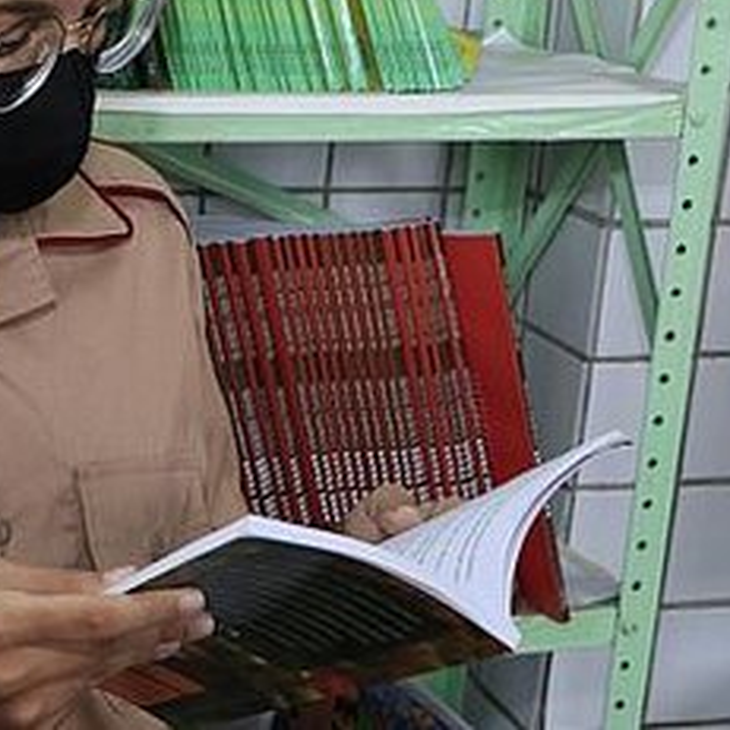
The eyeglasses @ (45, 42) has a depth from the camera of 1.56 m.
